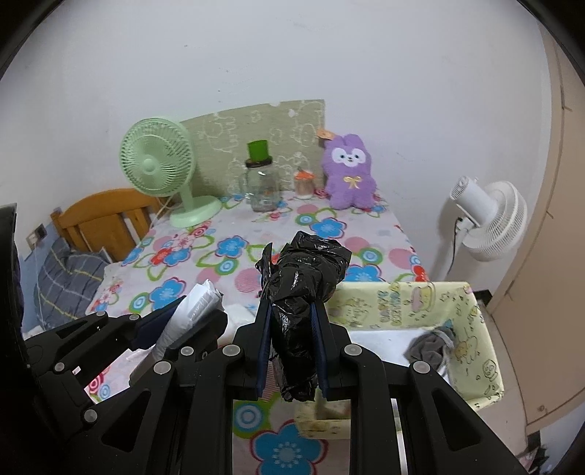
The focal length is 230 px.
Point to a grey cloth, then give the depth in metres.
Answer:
(431, 345), 0.202 metres

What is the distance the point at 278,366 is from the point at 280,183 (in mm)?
652

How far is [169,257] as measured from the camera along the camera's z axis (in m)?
0.481

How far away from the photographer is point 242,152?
638mm

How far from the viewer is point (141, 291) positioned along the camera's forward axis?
398 millimetres

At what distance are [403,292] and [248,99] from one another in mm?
623

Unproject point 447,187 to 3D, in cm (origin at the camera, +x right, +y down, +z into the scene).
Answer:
(56.4, -22.5, 64.6)

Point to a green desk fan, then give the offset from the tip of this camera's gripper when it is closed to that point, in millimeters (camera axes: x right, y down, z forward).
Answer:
(161, 172), offset (-307, -222, 319)

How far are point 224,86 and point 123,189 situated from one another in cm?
55.3

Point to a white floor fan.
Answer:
[486, 219]

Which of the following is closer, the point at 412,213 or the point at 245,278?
the point at 245,278

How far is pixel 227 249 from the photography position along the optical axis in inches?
19.02

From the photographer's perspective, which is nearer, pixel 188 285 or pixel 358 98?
pixel 188 285

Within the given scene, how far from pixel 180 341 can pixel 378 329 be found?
0.812ft

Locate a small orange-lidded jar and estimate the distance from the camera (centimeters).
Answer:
(304, 183), 60.4 centimeters

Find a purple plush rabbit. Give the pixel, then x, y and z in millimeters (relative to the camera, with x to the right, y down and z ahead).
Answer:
[349, 172], at (151, -199, 537)

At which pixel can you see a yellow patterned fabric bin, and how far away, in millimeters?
(472, 329), 179 millimeters

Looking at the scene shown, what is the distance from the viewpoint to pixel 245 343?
0.276 feet

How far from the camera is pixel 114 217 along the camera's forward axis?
755 millimetres

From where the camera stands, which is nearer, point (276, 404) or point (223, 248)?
point (276, 404)

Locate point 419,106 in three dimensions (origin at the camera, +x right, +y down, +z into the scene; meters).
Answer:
(0.391, -0.437, 0.494)

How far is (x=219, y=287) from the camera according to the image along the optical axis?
39.3 cm

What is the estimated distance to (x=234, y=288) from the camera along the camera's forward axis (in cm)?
38.6
